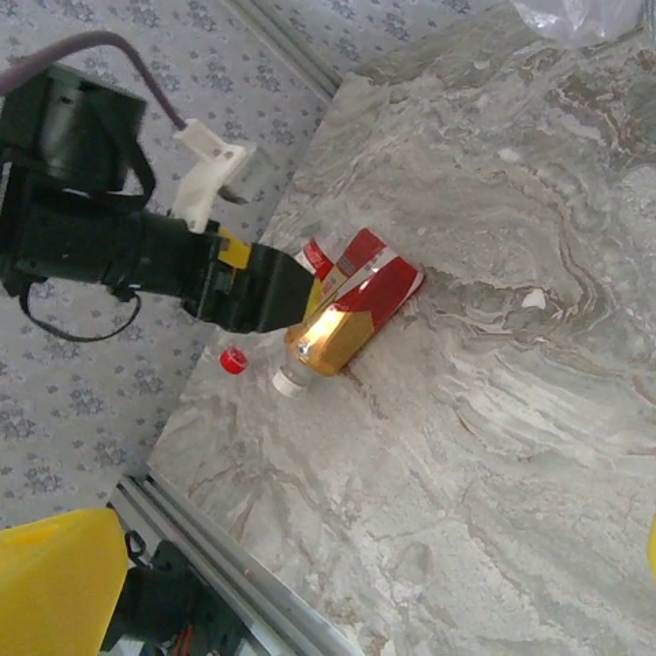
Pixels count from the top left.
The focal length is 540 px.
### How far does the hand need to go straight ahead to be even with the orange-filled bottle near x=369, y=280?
0.392 m.

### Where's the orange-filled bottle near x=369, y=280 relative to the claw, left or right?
Left.

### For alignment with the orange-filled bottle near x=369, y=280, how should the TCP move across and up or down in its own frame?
0.011 m to the left, 0.097 m down.

